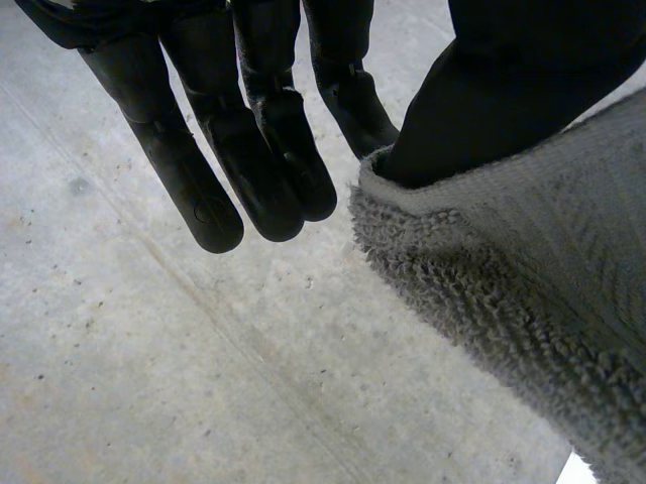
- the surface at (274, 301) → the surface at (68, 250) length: 40.7 centimeters.
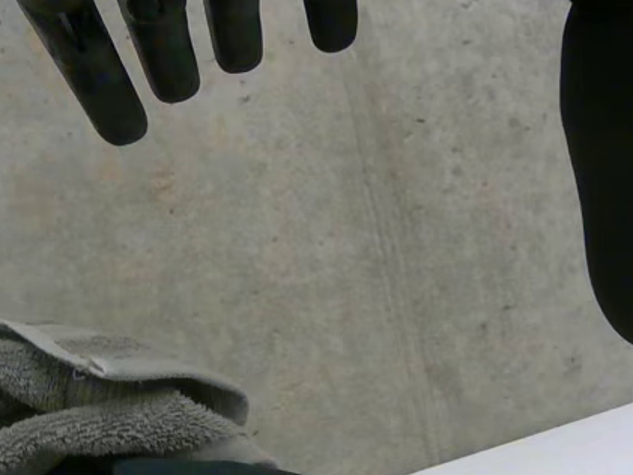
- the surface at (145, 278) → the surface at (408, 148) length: 35.5 centimeters.
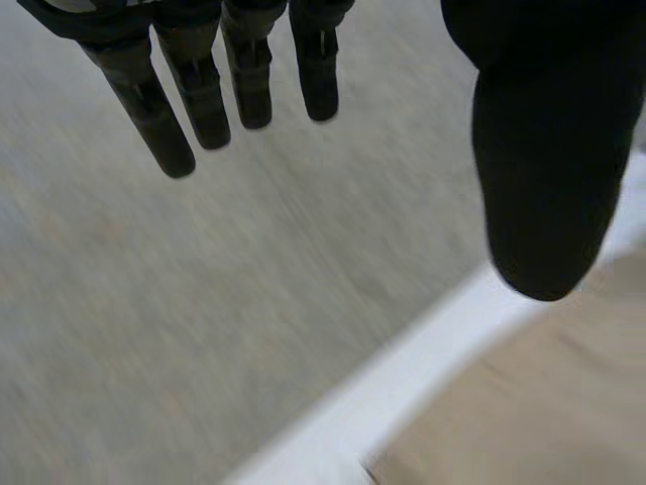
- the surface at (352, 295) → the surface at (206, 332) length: 23.7 centimeters.
